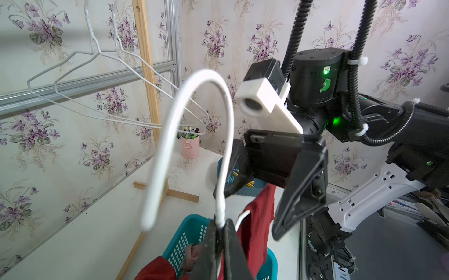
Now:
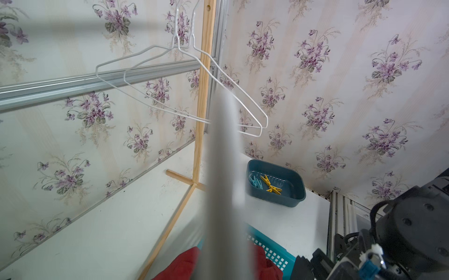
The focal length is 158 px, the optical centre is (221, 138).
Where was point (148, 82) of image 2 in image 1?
[98, 94]
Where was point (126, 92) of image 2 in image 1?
[69, 107]
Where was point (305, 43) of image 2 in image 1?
[254, 37]
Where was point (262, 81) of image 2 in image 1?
[223, 78]
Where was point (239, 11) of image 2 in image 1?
[188, 12]
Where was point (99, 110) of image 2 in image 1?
[40, 130]
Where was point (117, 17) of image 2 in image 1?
[44, 27]
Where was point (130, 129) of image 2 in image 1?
[85, 145]
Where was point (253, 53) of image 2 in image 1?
[209, 52]
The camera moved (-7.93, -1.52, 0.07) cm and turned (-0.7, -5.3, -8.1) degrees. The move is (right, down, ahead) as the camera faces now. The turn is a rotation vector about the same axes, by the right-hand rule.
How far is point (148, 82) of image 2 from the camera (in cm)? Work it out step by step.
Match in image 1: (98, 94)
Lens distortion: small
With the camera's turn undone = (98, 94) rotated by (0.7, 5.3, 8.1) degrees = (126, 80)
Disparity in x = 126 − 148 = -22 px
Pixels from centre = 126 − 221 = -95 px
Depth = (focal length × move right − pixels from centre × move ahead) / disparity = (158 × (-7.93) − (-95) × 0.07) / (-22) = (-1252.94 − (-6.65)) / (-22) = -1246.29 / (-22) = 56.6 cm
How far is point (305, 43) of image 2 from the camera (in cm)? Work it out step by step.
Match in image 1: (254, 37)
Lens distortion: small, but non-square pixels can throw off triangulation
Depth ≈ 59.5 cm
